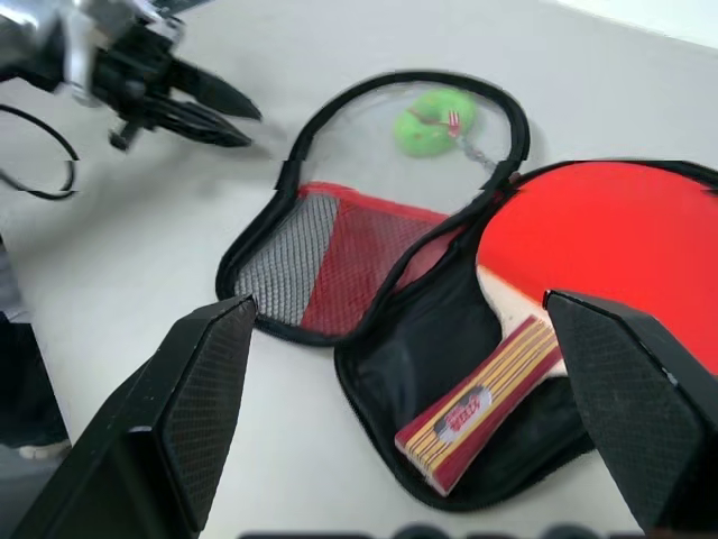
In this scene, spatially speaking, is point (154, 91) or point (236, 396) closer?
point (236, 396)

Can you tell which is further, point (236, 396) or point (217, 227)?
point (217, 227)

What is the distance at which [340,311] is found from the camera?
26.4 cm

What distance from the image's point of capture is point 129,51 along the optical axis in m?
0.292

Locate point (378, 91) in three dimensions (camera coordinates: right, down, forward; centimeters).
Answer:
(2.3, -15.9, 39.4)

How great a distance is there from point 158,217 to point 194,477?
0.309m

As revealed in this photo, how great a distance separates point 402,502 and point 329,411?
5.7cm

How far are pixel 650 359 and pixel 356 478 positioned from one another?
0.174 m

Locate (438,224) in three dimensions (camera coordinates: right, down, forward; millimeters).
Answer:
(56, -30, 294)

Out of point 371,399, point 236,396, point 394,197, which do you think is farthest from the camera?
point 394,197

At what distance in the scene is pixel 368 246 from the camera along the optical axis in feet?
0.952

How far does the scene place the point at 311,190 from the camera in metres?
0.329

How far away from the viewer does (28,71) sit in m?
0.281

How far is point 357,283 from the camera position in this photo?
0.274 m

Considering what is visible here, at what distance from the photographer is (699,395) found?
0.204 feet

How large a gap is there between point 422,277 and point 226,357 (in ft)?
0.642

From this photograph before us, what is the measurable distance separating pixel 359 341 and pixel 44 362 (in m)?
0.206

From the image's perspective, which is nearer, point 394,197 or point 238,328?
point 238,328

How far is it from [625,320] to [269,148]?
33.5 cm

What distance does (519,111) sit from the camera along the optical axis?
0.343 m

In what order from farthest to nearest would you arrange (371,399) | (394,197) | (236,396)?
(394,197) → (371,399) → (236,396)

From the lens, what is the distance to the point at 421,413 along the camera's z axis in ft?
0.730

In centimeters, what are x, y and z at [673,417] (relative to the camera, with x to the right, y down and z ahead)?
(4.7, 2.2, 6.4)
